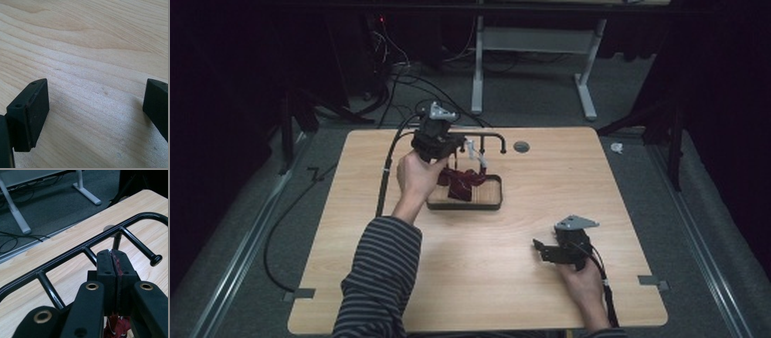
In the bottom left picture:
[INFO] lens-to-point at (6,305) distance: 31 centimeters
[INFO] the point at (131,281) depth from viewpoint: 8 centimeters
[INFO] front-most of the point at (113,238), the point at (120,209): the point at (113,238)
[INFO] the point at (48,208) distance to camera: 157 centimeters
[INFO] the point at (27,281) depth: 12 centimeters
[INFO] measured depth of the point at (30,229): 136 centimeters
